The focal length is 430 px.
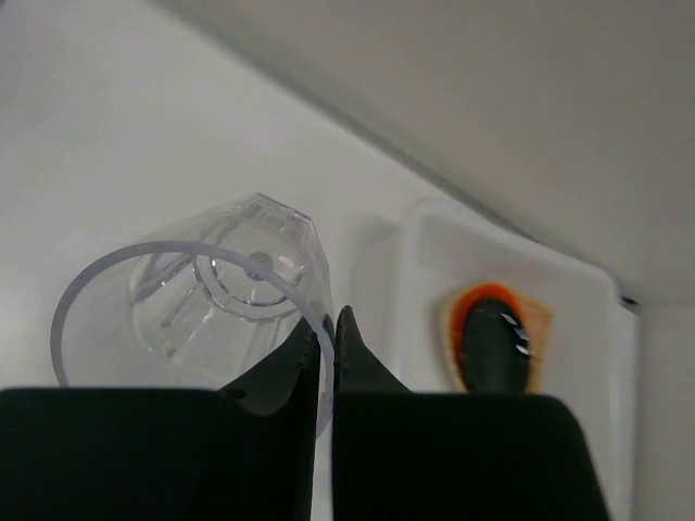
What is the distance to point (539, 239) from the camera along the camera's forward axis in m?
0.69

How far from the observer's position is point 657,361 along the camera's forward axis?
0.85 m

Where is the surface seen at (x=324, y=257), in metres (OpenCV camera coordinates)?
(-0.026, -0.007, 0.471)

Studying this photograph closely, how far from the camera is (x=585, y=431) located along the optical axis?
0.57 m

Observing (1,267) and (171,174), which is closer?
(1,267)

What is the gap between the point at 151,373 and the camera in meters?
0.25

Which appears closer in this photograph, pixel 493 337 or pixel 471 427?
pixel 471 427

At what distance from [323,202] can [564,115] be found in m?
0.26

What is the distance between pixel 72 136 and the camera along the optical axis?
355 millimetres

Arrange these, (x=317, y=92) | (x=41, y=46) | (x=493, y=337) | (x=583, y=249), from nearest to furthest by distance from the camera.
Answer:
1. (x=41, y=46)
2. (x=317, y=92)
3. (x=493, y=337)
4. (x=583, y=249)

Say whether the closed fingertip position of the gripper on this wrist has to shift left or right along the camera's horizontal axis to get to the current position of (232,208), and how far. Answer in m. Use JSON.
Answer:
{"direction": "left", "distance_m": 0.107}

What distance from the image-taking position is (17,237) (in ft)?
1.07

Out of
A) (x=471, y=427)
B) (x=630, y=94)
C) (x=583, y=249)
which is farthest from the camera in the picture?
(x=583, y=249)

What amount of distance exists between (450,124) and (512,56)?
0.11 m

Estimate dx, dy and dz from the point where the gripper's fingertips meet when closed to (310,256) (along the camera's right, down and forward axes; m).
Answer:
(-0.034, -0.025, 0.303)

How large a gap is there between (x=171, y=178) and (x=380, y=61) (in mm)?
231

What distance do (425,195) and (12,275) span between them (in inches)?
17.66

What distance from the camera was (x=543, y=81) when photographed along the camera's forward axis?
0.39m

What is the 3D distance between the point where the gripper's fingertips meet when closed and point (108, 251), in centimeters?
28.9

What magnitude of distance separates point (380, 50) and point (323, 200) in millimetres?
164

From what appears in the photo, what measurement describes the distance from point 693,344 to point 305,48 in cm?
89.2

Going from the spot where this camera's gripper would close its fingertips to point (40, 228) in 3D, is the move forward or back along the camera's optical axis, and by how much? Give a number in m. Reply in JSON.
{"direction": "forward", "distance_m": 0.186}

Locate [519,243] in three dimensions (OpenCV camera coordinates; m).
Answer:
(0.195, -0.024, 0.481)

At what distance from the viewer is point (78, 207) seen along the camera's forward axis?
0.35 metres

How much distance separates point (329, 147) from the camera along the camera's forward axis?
1.622 ft

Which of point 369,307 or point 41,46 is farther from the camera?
point 369,307

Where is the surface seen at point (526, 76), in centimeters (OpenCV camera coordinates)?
(16.3, -17.2, 38.7)
